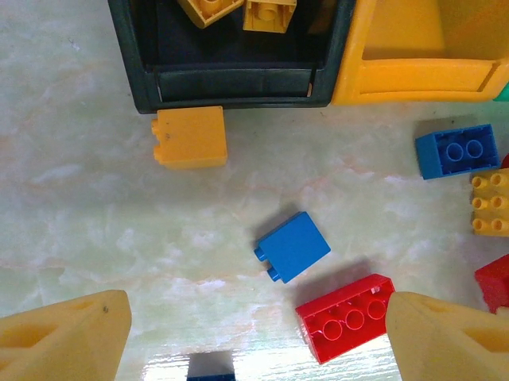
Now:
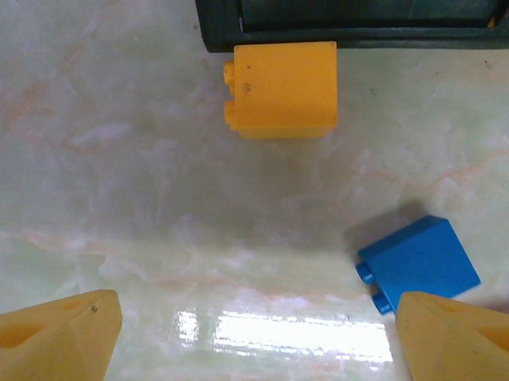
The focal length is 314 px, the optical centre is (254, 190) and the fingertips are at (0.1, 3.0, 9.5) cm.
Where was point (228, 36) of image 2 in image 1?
[153, 104]
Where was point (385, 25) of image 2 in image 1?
[249, 96]
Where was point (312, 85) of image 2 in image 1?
[209, 133]
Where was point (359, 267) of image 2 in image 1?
[256, 251]
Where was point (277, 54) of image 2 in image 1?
[186, 114]
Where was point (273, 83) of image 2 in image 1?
[184, 133]
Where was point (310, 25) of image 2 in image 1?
[205, 97]
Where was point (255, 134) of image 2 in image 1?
[176, 166]
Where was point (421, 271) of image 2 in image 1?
[294, 249]
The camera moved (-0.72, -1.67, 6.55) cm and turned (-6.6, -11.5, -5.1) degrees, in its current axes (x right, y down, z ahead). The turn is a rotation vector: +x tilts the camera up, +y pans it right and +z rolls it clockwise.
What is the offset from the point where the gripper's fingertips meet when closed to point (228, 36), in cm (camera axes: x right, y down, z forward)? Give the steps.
Match in image 1: (153, 104)
Lens distortion: small
Corrected for the turn = (153, 104) rotated by (6.6, 11.5, 5.1) degrees = (226, 62)
Parallax in y = 62 - 36 = 26 px
Pixels from centre = 62 - 190 = -128 px
Depth = (focal length * move down - pixels from centre * move ahead) / parallax = (314 * (-1.67) - (-128) * 6.55) / 26 = (-524.38 - (-838.4)) / 26 = 314.02 / 26 = 12.1 cm
Right of the camera = (x - centre x) * depth / focal length = (228 - 254) * 12.1 / 314 = -1.0 cm
Down from the camera = (y - centre y) * depth / focal length = (36 - 190) * 12.1 / 314 = -5.9 cm
From the fingertips = (right, down, depth) - fingertips = (-1.0, -5.9, 12.1) - (0.1, 3.0, 9.5) = (-1.1, -8.9, 2.6) cm
Between the fingers? no
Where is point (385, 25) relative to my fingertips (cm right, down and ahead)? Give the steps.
Match in image 1: (249, 96)
Lens distortion: small
Corrected for the turn = (249, 96) rotated by (6.6, 11.5, 5.1) degrees = (325, 55)
Parallax in x = 325 - 385 = -60 px
Pixels from centre = 325 - 254 = 71 px
Depth = (focal length * move right - pixels from centre * move ahead) / parallax = (314 * (-0.72) - 71 * 6.55) / (-60) = (-226.08 - 465.05) / (-60) = -691.13 / (-60) = 11.5 cm
Right of the camera ~ 4.9 cm
Down from the camera ~ -6.2 cm
From the fingertips = (right, down, depth) - fingertips = (4.9, -6.2, 11.5) - (0.1, 3.0, 9.5) = (4.8, -9.2, 2.0) cm
Between the fingers? no
